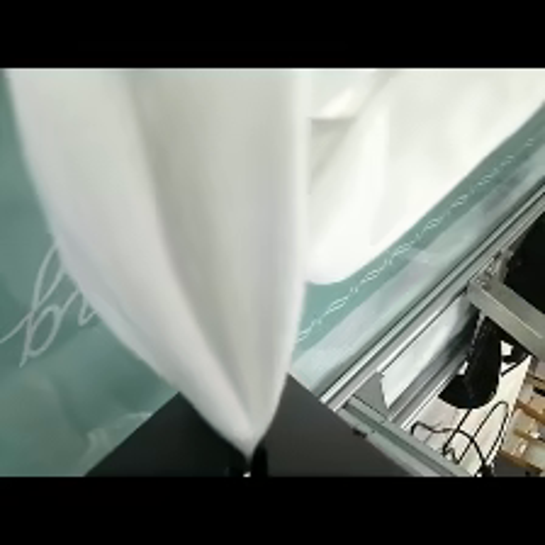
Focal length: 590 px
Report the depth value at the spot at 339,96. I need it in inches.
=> 9.9
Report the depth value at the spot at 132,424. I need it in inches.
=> 10.0
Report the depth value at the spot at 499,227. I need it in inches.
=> 19.6
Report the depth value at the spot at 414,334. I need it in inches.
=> 17.0
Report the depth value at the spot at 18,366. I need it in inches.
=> 7.6
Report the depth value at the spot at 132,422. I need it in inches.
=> 10.0
